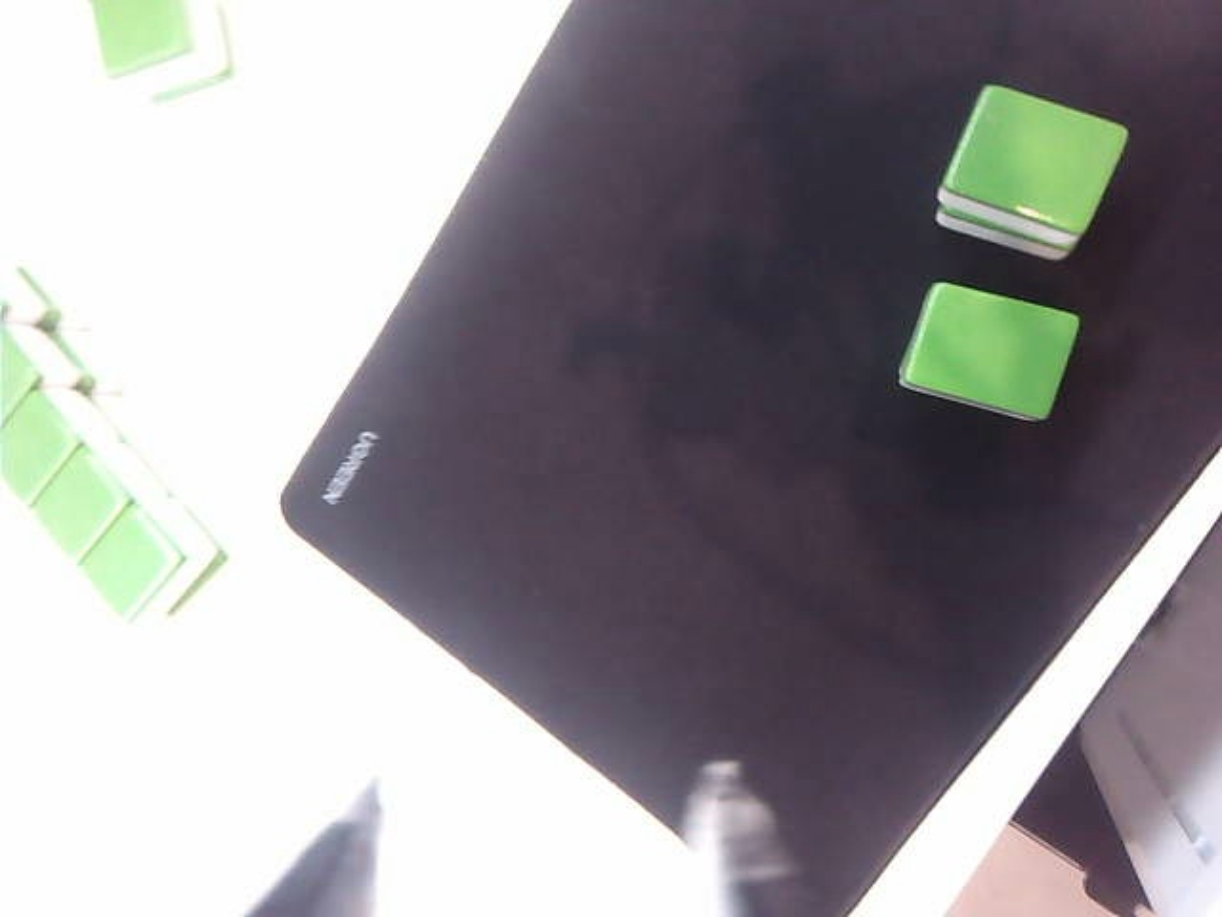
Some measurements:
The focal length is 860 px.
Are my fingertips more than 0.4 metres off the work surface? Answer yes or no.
No.

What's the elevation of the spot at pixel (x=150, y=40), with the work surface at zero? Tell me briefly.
Its height is 0.04 metres.

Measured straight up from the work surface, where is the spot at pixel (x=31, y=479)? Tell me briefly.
It's 0.04 metres up.

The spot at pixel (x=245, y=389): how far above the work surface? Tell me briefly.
Its height is 0.00 metres.

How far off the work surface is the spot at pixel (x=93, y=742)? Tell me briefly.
It's 0.00 metres up.

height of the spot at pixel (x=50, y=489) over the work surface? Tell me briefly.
Its height is 0.04 metres.

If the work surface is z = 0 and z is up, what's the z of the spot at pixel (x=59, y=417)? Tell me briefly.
It's 0.04 metres up.

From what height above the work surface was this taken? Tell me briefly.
The camera is at 0.33 metres.

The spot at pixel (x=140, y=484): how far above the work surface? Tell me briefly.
It's 0.03 metres up.

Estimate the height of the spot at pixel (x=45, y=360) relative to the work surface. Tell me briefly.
It's 0.04 metres up.

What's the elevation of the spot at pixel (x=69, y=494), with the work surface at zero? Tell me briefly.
Its height is 0.04 metres.

